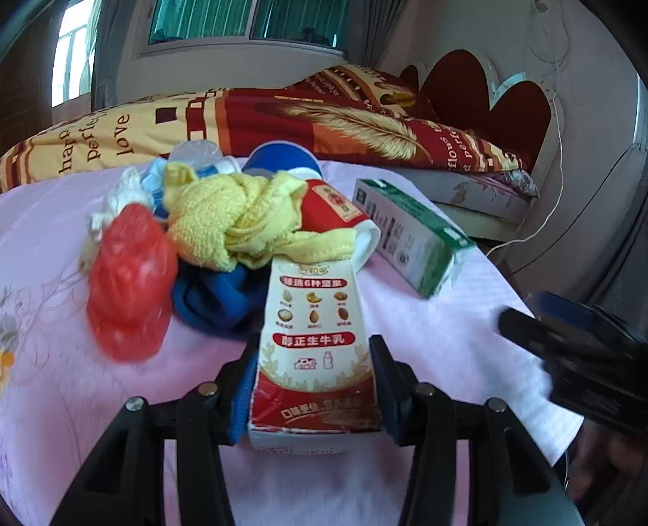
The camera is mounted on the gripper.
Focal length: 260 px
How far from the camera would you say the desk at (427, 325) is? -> ~0.178 m
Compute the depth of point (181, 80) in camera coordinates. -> ~1.248 m
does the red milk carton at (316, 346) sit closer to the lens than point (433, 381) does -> Yes
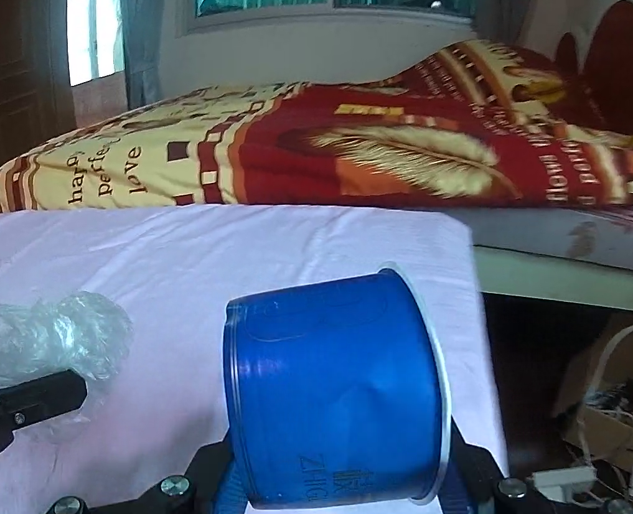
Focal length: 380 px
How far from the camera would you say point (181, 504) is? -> ~0.063 m
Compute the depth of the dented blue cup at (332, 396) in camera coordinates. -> ~0.082 m
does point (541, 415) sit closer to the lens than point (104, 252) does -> No
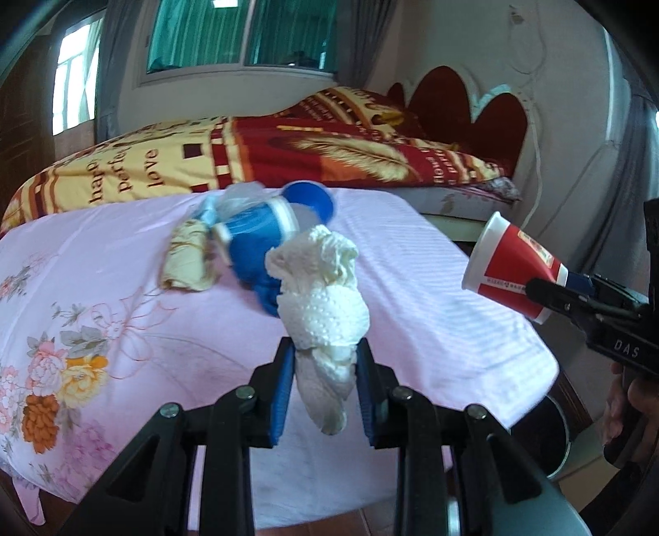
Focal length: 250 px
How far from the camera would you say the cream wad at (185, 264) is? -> ~0.239 m
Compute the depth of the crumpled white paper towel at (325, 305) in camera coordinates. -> ~0.106 m
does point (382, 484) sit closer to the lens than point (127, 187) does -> Yes
